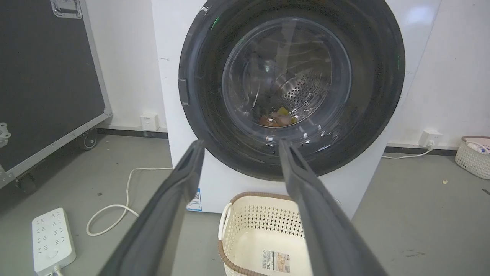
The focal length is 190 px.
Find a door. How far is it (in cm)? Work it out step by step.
Pixel: (377, 77)
Opposite edges: (180, 90), (401, 90)
Size in the image = 401 - 180 = 221 px
Real size ≈ 48.8 cm
Distance = focal length * real size / size in the image = 190 * 48.8 / 221 = 42.0 cm
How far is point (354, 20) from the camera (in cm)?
35.7
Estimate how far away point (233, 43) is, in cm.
42.4
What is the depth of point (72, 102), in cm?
87.4
